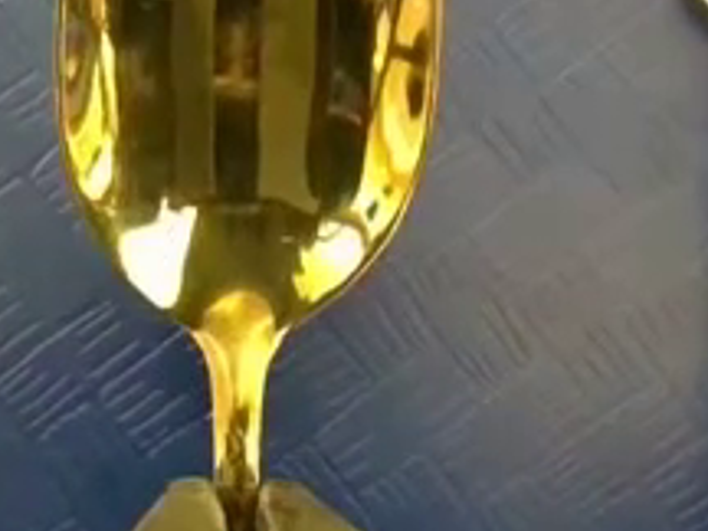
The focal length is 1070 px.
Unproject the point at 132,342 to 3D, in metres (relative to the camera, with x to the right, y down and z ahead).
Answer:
(-0.025, 0.009, 0.118)

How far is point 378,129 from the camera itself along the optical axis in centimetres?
10.9

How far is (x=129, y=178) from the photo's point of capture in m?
0.11

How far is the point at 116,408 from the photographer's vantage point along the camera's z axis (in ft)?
0.39

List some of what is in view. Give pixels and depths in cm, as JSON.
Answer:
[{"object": "spoon", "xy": [247, 37], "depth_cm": 10.4}]

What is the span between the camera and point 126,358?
0.12 metres

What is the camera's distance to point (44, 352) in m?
0.12

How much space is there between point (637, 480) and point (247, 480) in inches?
1.75

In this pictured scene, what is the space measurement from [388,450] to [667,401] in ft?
0.10

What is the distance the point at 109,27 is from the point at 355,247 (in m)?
0.03

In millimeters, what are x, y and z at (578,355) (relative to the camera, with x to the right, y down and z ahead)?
(24, 10, 123)

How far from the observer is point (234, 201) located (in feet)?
0.35

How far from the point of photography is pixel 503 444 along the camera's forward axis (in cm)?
12.1

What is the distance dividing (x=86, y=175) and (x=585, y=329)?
5.7cm

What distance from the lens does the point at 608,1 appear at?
0.415 feet
